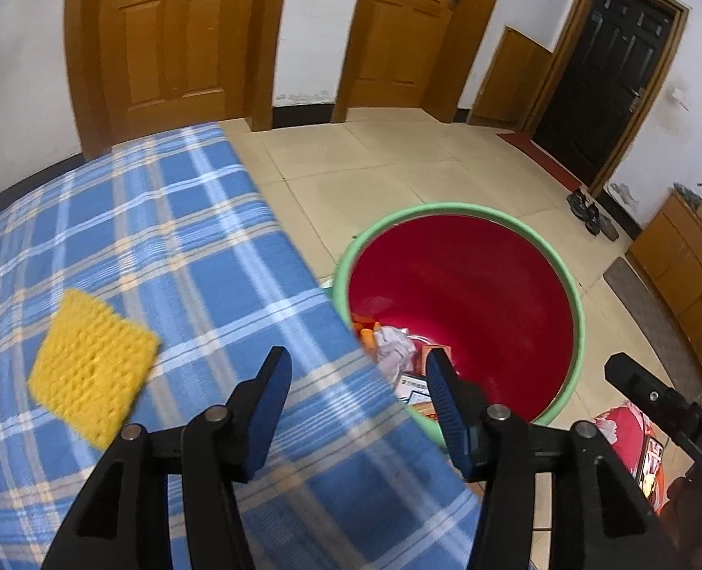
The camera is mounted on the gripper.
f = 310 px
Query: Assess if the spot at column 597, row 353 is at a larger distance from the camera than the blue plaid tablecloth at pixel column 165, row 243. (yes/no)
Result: Yes
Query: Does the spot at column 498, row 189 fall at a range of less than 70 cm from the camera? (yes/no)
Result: No
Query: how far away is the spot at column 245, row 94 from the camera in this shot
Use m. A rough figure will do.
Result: 1.33 m
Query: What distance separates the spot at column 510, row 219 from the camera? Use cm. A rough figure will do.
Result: 29 cm
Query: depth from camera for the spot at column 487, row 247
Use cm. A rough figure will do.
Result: 32 cm
